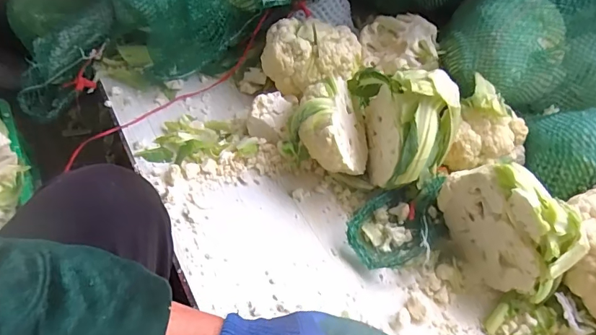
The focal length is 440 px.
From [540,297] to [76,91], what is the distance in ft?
2.436

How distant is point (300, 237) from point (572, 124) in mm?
389

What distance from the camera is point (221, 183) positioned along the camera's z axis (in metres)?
0.622

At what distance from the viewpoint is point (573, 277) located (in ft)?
1.589

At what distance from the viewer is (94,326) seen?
0.313 meters

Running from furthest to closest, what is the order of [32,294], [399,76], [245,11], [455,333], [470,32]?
1. [245,11]
2. [470,32]
3. [399,76]
4. [455,333]
5. [32,294]

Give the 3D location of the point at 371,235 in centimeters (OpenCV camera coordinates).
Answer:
(9.5, 8.8, 56.7)

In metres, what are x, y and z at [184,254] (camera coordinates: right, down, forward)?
(-0.141, 0.108, 0.539)

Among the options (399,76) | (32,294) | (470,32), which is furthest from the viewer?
(470,32)

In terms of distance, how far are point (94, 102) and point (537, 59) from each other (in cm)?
106.2

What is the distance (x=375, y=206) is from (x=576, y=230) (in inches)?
8.60

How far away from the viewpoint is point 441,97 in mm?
535

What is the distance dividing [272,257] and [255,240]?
0.109 ft

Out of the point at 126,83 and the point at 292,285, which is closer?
the point at 292,285

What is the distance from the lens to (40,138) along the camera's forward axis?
1.172 m

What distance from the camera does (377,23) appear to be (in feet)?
2.519

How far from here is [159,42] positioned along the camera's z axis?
733 millimetres

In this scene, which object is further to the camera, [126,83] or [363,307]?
[126,83]

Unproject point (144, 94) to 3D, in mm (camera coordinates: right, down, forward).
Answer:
(-259, -124, 735)

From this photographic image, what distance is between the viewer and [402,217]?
0.580 metres

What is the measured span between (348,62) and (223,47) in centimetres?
22.8

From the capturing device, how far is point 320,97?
0.589 meters

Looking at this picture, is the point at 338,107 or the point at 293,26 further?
the point at 293,26
